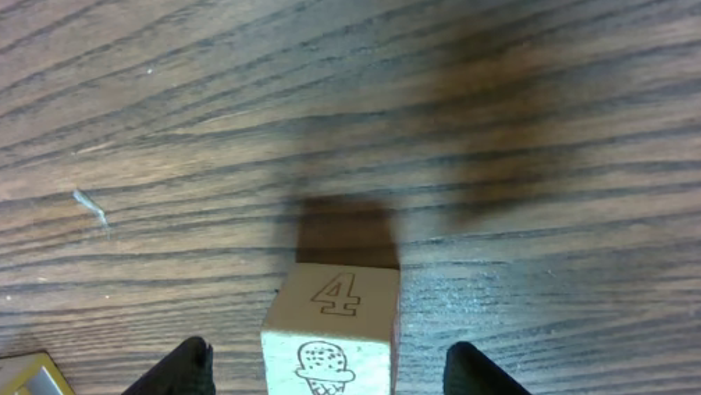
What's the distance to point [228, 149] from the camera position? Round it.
roughly 12 cm
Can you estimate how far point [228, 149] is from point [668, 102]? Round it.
roughly 10 cm
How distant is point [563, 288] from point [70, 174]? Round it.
roughly 14 cm
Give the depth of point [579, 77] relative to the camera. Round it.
roughly 10 cm
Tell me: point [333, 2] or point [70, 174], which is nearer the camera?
point [333, 2]
